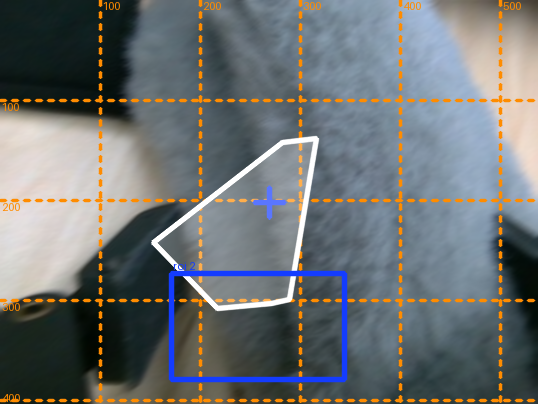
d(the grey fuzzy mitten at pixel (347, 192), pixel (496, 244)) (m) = 0.036
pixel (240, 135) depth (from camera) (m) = 0.087
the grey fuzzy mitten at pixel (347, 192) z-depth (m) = 0.069
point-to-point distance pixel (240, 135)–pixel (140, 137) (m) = 0.051
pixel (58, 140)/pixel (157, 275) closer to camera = pixel (157, 275)
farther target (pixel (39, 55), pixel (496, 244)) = pixel (39, 55)
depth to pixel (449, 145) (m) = 0.074
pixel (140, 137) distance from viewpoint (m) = 0.122
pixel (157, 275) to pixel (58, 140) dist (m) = 0.066
